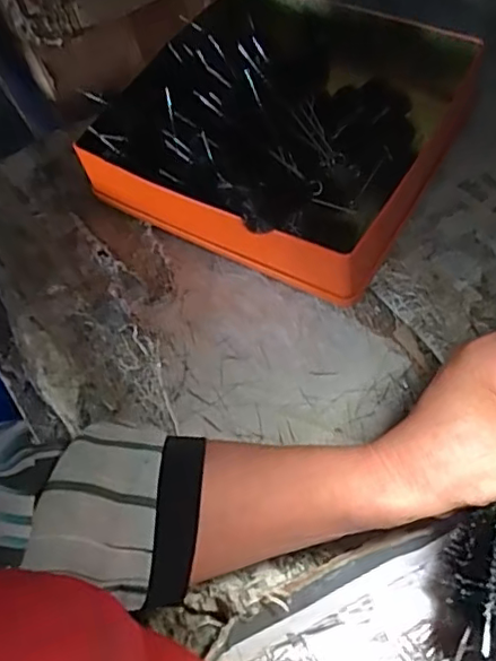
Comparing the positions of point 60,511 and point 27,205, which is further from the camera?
point 27,205

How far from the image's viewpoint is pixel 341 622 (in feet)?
1.21

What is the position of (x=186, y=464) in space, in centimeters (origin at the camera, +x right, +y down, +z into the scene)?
(-3.1, 6.8, 33.0)

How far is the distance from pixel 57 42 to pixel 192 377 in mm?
314

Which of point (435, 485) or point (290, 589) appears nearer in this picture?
point (435, 485)

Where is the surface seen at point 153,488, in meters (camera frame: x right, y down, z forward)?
(-0.043, 0.072, 0.300)

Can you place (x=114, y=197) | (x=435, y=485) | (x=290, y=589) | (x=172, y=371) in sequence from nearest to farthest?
1. (x=435, y=485)
2. (x=290, y=589)
3. (x=172, y=371)
4. (x=114, y=197)

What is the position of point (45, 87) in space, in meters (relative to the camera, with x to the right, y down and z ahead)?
(-0.190, -0.230, 0.601)

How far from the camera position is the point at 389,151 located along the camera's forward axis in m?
0.51

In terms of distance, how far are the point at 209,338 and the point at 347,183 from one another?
0.17m

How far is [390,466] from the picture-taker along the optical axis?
28.7 centimetres

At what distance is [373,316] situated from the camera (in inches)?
18.29

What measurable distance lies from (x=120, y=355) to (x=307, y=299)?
0.14m

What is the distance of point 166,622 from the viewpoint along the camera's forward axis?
38.1 centimetres

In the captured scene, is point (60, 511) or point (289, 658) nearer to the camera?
point (60, 511)

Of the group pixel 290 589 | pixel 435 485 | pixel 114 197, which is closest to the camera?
pixel 435 485

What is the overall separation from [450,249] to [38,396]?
1.064 feet

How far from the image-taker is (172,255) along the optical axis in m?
0.52

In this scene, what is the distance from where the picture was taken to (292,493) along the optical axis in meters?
0.29

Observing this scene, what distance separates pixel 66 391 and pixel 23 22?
0.990 feet

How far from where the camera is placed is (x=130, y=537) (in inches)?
11.68

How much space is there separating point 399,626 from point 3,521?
0.741 feet

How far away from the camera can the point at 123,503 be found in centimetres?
29.9
